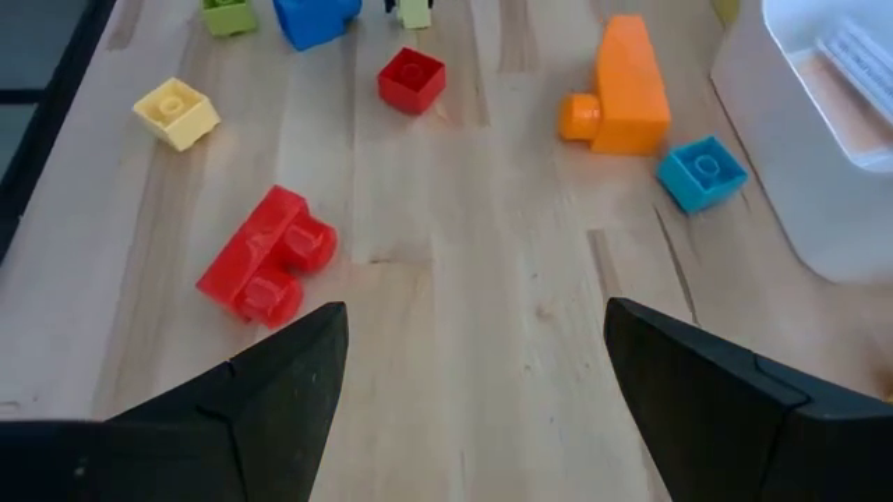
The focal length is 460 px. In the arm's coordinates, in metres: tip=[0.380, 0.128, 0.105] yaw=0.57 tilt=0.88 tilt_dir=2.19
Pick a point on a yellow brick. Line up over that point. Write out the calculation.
Yellow brick: pixel (175, 110)
Going straight down, the gripper lands at: (480, 414)
Error right in the picture ≈ -0.175 m
Error up in the picture ≈ 0.163 m
Picture right, in the arm's axes = (cos(yaw), sin(yaw)) = (cos(0.57), sin(0.57)) = (0.842, 0.540)
Picture up, in the arm's axes = (-sin(yaw), cos(yaw)) = (-0.540, 0.842)
Move = error right × picture right + error up × picture up = -0.175 × (0.842, 0.540) + 0.163 × (-0.540, 0.842) = (-0.235, 0.043) m
New position = tip + move = (0.380, 0.128) + (-0.235, 0.043) = (0.145, 0.171) m
Length of the move = √((-0.235)² + 0.043²) = 0.239 m
Lined up to begin with (within 0.02 m)? 0.239 ≥ 0.02, so no
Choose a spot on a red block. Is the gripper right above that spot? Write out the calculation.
Red block: pixel (413, 74)
Going straight down, the gripper lands at: (480, 414)
Error right in the picture ≈ -0.036 m
Error up in the picture ≈ 0.201 m
Picture right, in the arm's axes = (cos(yaw), sin(yaw)) = (cos(0.57), sin(0.57)) = (0.842, 0.540)
Picture up, in the arm's axes = (-sin(yaw), cos(yaw)) = (-0.540, 0.842)
Move = error right × picture right + error up × picture up = -0.036 × (0.842, 0.540) + 0.201 × (-0.540, 0.842) = (-0.139, 0.150) m
New position = tip + move = (0.380, 0.128) + (-0.139, 0.150) = (0.241, 0.278) m
Length of the move = √((-0.139)² + 0.150²) = 0.205 m
Lined up (within 0.02 m)? 0.205 ≥ 0.02, so no
